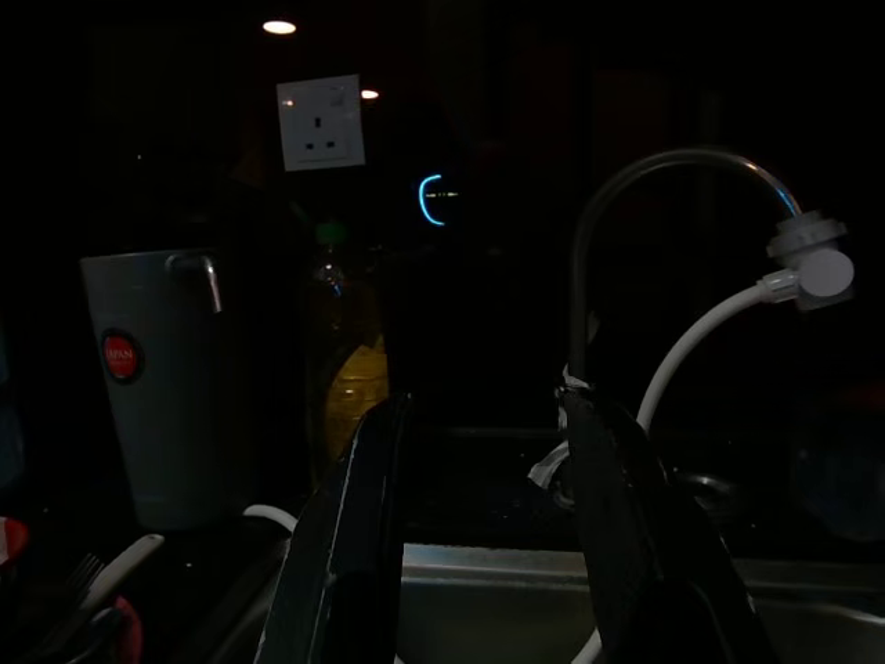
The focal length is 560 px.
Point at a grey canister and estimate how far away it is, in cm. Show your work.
Position in the image: (161, 321)
Edges: (147, 253), (203, 525)
Span in the image = √((203 − 147)² + (525 − 253)²) = 278 px
True span ≈ 23.3 cm
Depth = focal length × true span ÷ span in the image = 560 × 23.3 ÷ 278 = 46.9 cm
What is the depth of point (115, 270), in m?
0.443
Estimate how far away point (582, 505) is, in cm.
9.0
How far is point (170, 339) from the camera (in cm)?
45.1
